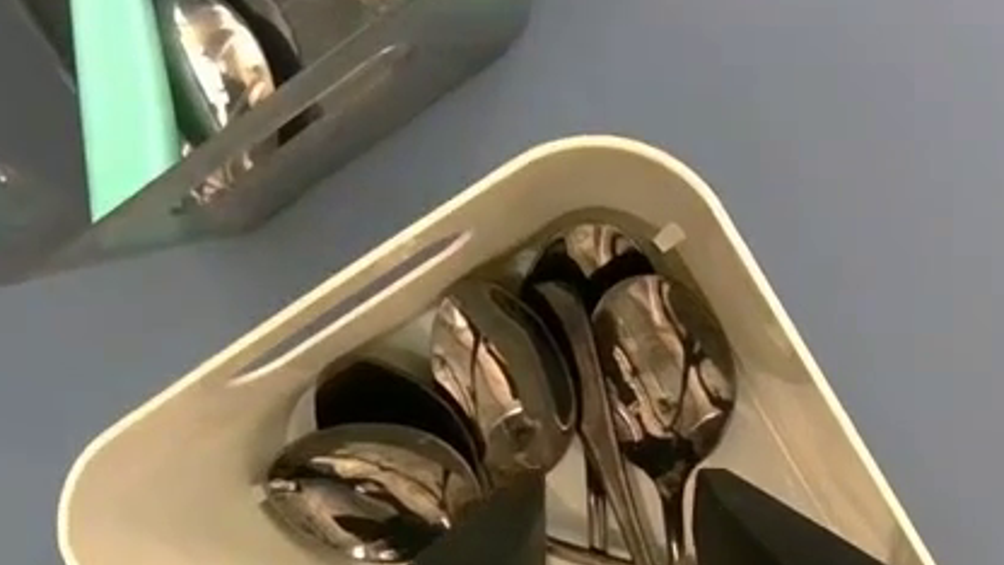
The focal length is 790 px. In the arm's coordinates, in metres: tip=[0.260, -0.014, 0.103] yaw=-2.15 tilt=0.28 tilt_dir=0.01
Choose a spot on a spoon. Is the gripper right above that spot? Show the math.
Spoon: at (667, 356)
Spot straight below the gripper: (662, 419)
Offset right in the picture ~ 0.001 m
Offset up in the picture ~ 0.015 m
Picture right, in the arm's axes = (cos(yaw), sin(yaw)) = (cos(-2.15), sin(-2.15)) = (-0.547, -0.837)
Picture up, in the arm's axes = (-sin(yaw), cos(yaw)) = (0.837, -0.547)
Move = offset right * picture right + offset up * picture up = 0.001 * (-0.547, -0.837) + 0.015 * (0.837, -0.547) = (0.012, -0.009) m
Goal = tip + move = (0.260, -0.014) + (0.012, -0.009) = (0.272, -0.023) m
Length of the move = sqrt(0.012**2 + (-0.009)**2) = 0.015 m
Lined up (within 0.02 m)? 0.015 < 0.02, so yes
